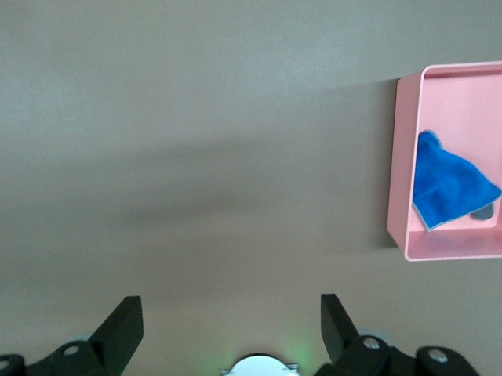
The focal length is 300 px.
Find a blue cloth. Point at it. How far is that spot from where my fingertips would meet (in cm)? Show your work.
Where the fingertips would meet: pixel (232, 299), depth ≈ 16.4 cm
Blue cloth: pixel (447, 184), depth ≈ 56.5 cm
Ahead = object depth - fingertip depth = 56.5 - 16.4 = 40.1 cm
Right of the fingertips ≈ 37.6 cm
Down from the fingertips ≈ -6.9 cm
Total distance = sqrt(ahead^2 + right^2 + down^2) = sqrt(40.1^2 + 37.6^2 + (-6.9)^2) = 55.4 cm
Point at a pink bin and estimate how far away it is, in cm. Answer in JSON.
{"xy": [402, 157], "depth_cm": 52.6}
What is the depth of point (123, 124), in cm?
56.8
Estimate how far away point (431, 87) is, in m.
0.54
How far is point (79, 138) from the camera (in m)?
0.58
